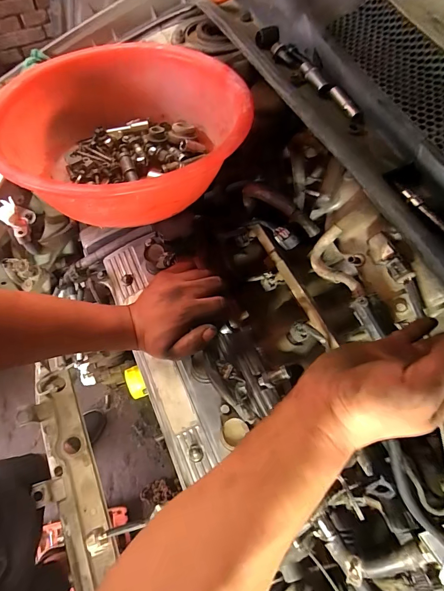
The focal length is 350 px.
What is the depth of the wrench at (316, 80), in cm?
41.7
